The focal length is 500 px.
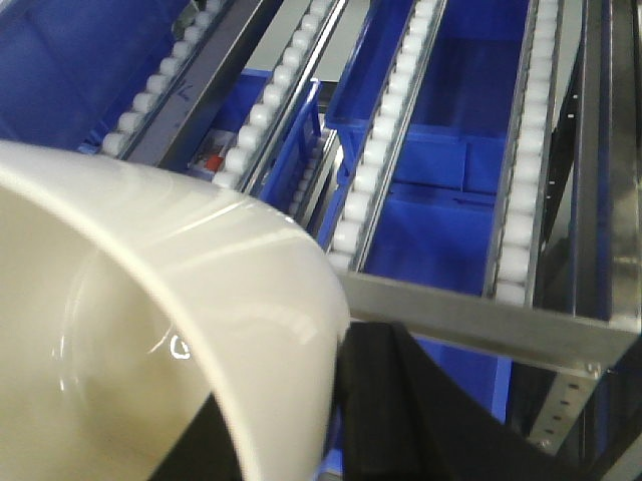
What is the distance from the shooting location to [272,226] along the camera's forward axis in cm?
11.4

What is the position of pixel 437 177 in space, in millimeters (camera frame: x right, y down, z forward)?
(208, -81, 880)

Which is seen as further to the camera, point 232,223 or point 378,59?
point 378,59

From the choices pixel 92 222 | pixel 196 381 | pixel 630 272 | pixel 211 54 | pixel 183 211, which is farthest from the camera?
pixel 211 54

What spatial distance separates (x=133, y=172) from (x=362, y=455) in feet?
0.24

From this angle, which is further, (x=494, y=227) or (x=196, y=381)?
(x=494, y=227)

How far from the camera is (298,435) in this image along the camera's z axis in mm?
84

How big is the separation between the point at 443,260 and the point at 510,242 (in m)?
0.52

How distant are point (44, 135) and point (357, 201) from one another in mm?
342

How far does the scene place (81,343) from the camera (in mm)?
161

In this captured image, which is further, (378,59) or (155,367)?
(378,59)

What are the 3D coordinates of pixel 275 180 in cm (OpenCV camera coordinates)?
(-9.7, -9.4, 108.0)

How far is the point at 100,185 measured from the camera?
8.8 cm

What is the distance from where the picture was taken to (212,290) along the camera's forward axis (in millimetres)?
78

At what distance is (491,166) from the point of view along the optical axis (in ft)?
2.70

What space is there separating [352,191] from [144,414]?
1.154 ft

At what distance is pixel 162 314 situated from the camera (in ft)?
0.56

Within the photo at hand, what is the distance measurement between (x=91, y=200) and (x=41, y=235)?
80 mm

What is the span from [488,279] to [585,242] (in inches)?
3.49

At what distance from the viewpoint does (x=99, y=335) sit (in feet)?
0.54

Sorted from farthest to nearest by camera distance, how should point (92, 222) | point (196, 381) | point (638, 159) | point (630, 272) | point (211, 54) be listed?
1. point (211, 54)
2. point (638, 159)
3. point (630, 272)
4. point (196, 381)
5. point (92, 222)

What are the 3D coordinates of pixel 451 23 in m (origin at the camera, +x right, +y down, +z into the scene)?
(0.290, -0.442, 1.103)

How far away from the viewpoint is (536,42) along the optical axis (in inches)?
22.66
